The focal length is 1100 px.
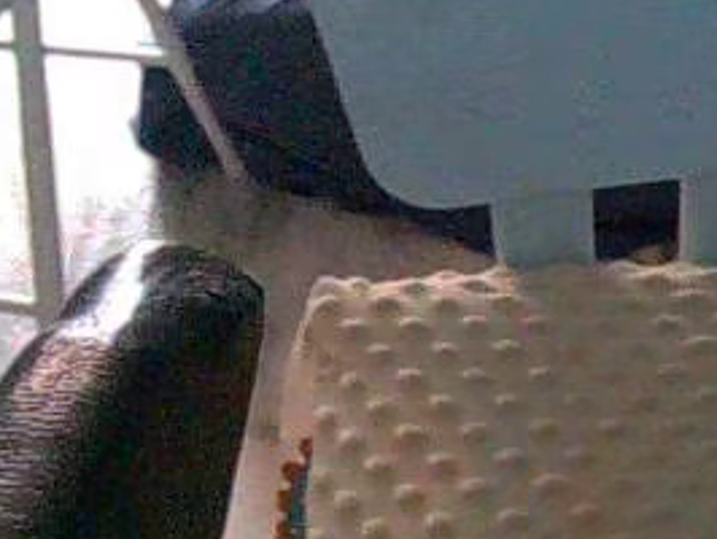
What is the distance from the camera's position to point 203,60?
3.371 feet

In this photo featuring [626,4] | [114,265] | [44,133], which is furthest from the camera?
[44,133]

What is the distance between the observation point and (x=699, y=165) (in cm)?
46.8

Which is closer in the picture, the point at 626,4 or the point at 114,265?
the point at 114,265

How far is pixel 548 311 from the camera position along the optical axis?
1.561ft

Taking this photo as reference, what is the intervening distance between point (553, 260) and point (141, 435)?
432 millimetres

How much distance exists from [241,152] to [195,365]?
104.1cm

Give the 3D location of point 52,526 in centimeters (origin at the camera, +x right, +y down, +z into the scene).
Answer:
(-1.7, 1.5, 6.7)

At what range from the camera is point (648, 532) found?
0.403 m

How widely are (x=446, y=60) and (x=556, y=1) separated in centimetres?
5.0

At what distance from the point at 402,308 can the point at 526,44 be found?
0.418 feet

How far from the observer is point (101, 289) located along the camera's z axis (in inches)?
3.55

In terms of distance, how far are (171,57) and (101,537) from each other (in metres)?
0.975

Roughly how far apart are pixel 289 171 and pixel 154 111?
0.483 feet

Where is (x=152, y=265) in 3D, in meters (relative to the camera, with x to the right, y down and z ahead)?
(-0.016, 0.000, 0.094)

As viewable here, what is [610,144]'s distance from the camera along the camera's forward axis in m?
0.461

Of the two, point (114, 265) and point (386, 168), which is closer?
point (114, 265)

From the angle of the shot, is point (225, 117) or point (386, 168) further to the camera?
point (225, 117)

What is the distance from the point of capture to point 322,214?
43.84 inches

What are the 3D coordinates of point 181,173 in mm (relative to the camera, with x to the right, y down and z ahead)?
(-178, -98, 1182)

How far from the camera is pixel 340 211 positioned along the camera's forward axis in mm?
1112

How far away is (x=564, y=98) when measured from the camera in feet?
1.472

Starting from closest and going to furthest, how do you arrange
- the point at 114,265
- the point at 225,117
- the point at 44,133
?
the point at 114,265, the point at 44,133, the point at 225,117
